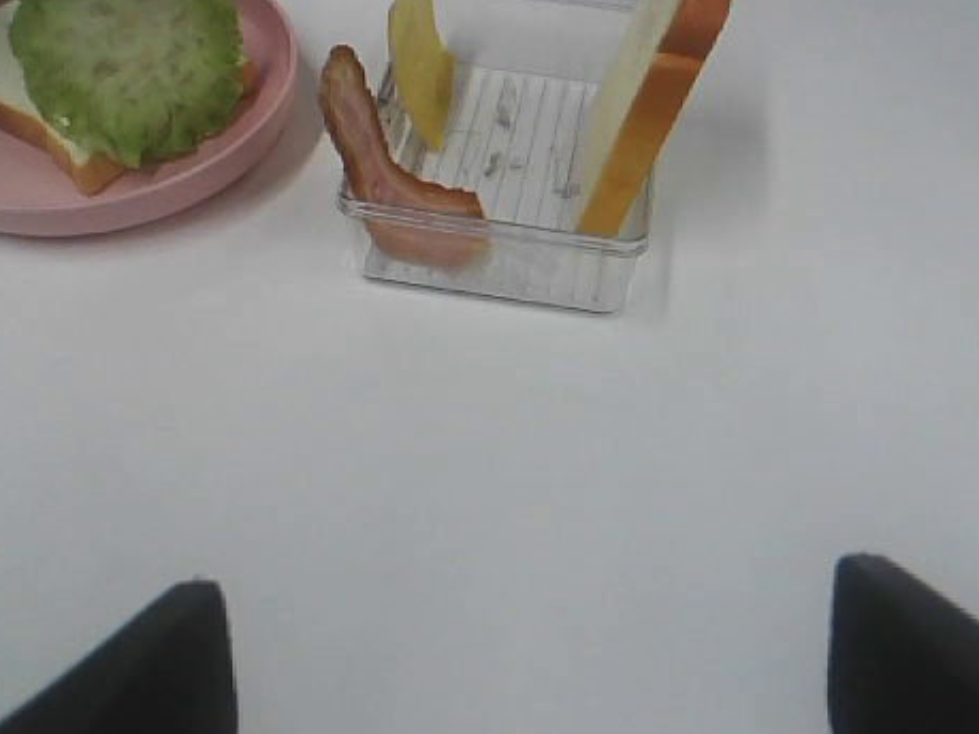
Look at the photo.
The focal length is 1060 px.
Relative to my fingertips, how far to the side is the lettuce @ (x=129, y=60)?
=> 16.7 centimetres left
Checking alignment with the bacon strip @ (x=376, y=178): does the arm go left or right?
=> Left
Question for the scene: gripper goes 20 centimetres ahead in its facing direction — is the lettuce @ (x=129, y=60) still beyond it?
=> Yes
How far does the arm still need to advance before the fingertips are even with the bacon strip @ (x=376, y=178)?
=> 35.1 centimetres
